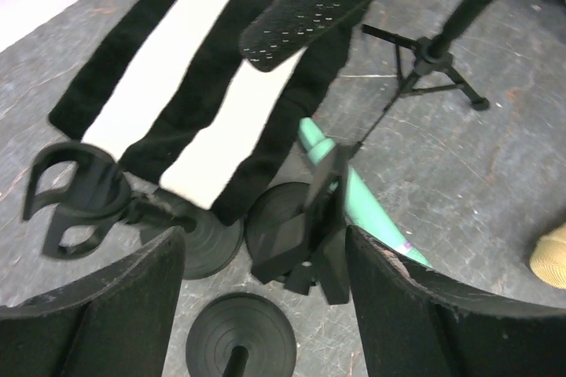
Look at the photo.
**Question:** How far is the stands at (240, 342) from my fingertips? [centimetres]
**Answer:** 22.8

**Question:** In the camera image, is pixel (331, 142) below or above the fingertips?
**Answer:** above

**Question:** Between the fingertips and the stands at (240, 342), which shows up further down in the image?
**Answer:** the stands at (240, 342)

